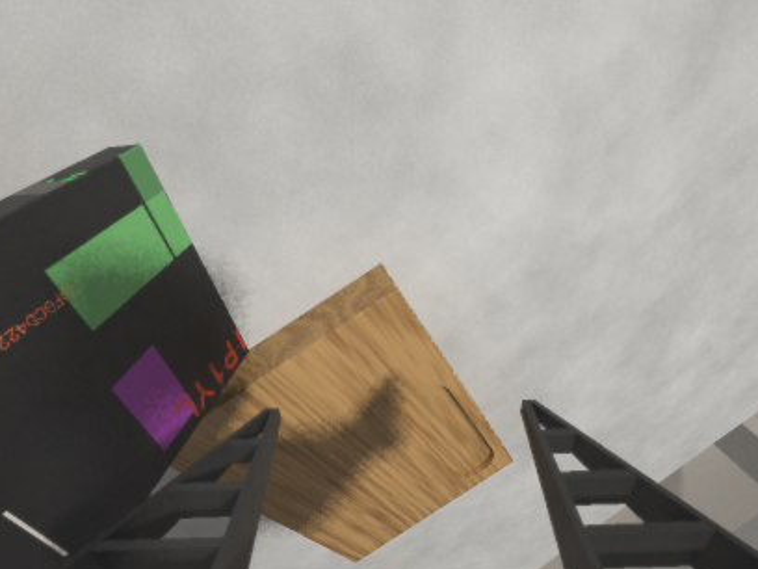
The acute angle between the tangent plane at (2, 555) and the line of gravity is 33°.
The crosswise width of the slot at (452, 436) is 27 millimeters.
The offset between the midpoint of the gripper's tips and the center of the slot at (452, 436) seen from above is 120 millimeters.
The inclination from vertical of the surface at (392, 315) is 90°.
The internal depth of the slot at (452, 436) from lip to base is 4 millimeters.
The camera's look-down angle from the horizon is 54°.
